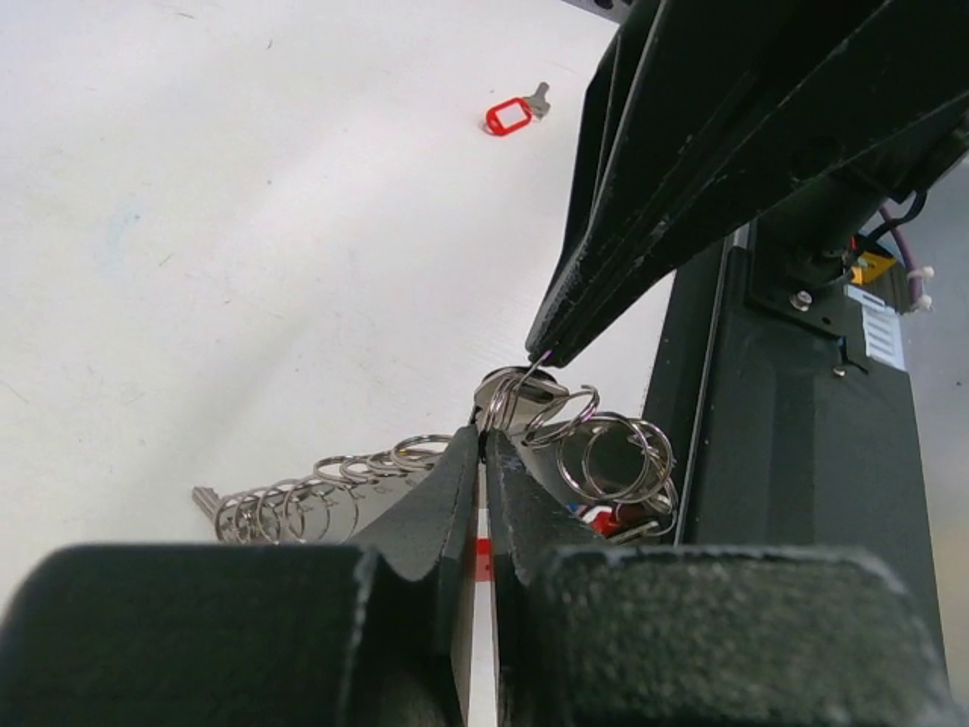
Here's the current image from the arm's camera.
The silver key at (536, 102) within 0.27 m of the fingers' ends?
no
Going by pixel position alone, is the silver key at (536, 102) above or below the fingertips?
above
